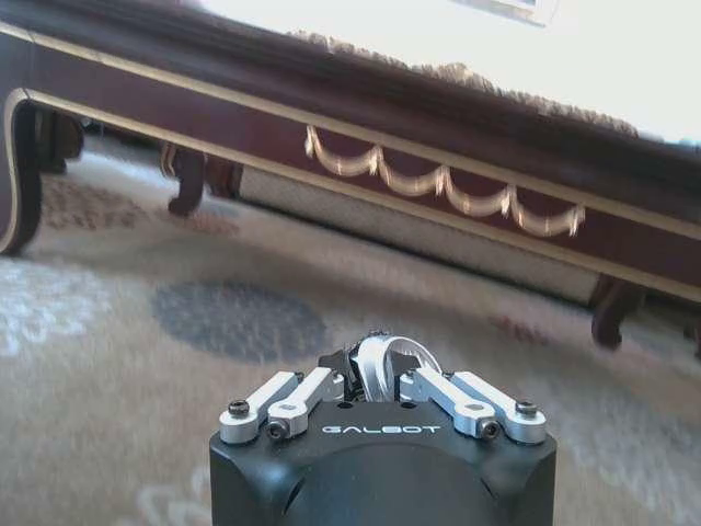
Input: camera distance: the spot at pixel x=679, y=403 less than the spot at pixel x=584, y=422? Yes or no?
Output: no
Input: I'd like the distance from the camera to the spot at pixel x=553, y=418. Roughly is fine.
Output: roughly 830 millimeters
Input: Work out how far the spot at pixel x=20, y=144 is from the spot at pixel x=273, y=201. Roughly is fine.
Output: roughly 1196 millimeters
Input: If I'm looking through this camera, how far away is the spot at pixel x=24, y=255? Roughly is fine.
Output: roughly 853 millimeters
